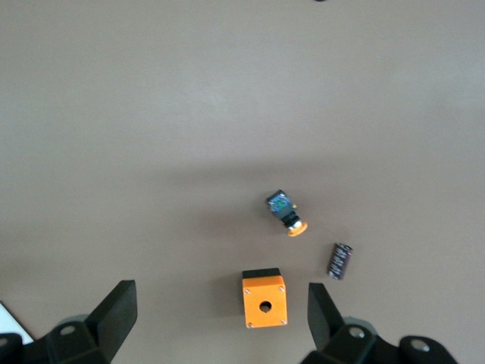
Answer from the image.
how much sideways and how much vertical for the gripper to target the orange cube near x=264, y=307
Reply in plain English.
Slide 50 mm right and 197 mm down.
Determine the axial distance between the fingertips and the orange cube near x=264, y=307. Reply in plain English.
Approx. 327 mm.
